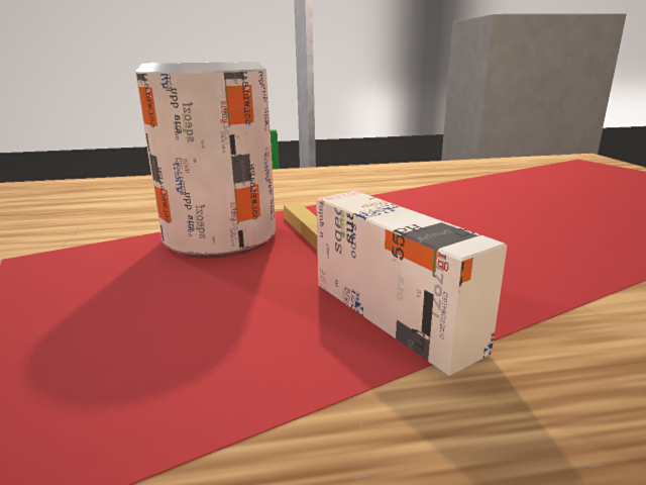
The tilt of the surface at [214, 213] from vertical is 0 deg.
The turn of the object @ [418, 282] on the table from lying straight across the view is 57 deg.
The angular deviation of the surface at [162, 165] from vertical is 0 deg.
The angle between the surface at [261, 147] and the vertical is 0 deg.
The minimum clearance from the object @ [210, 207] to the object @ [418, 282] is 0.06 m.
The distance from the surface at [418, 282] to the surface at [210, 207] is 0.14 m.
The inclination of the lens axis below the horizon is 22 deg.
